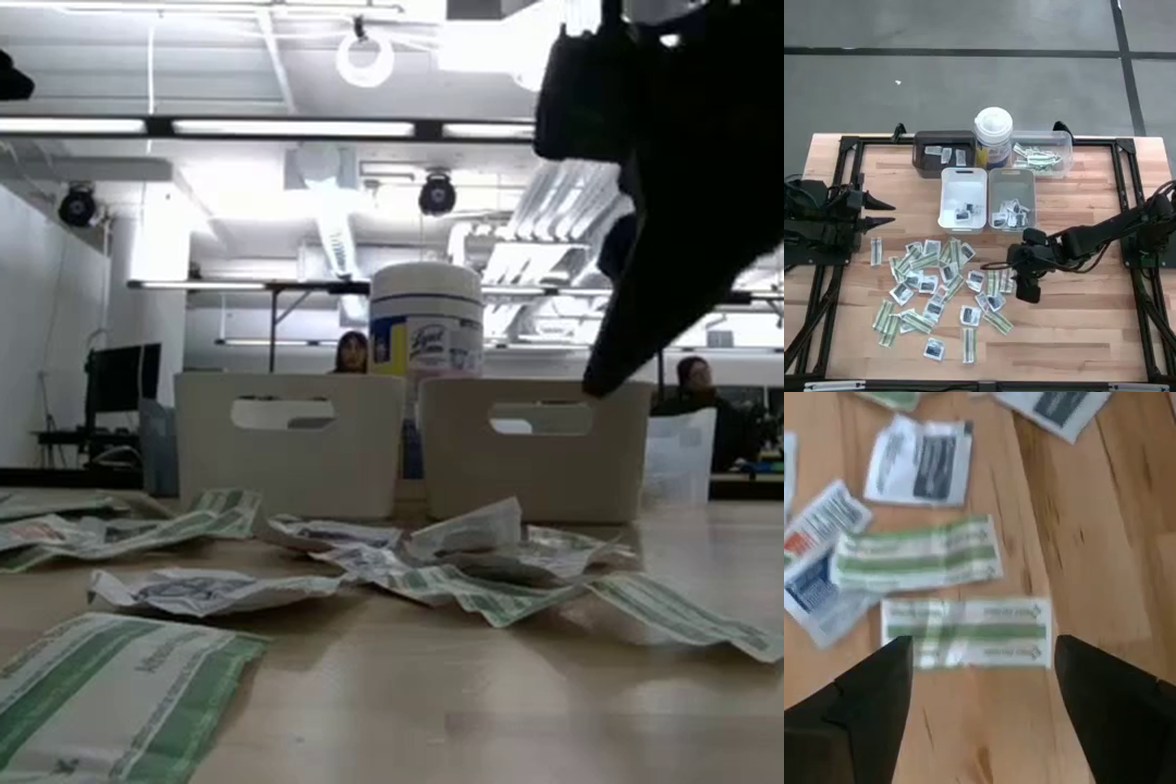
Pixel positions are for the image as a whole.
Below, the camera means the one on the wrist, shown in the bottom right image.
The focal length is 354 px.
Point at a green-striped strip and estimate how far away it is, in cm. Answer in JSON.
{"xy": [966, 632], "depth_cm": 17.4}
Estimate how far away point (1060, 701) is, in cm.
16.7
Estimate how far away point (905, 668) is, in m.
0.092
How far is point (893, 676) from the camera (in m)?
0.082
